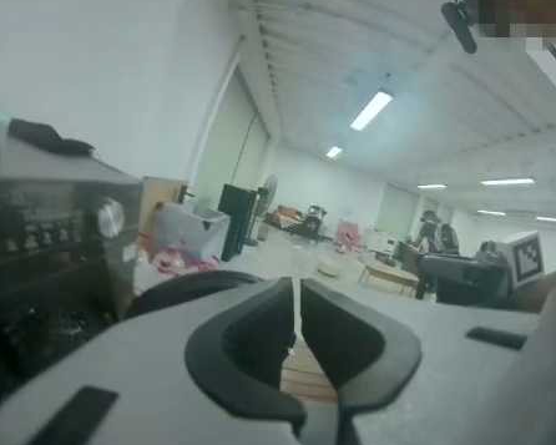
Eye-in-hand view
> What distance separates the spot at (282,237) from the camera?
Roughly 5.1 metres.
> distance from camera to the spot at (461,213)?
Roughly 4.9 metres.
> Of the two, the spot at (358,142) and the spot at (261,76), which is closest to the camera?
The spot at (261,76).
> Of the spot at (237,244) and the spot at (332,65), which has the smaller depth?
The spot at (332,65).
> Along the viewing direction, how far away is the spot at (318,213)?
Roughly 5.6 metres.
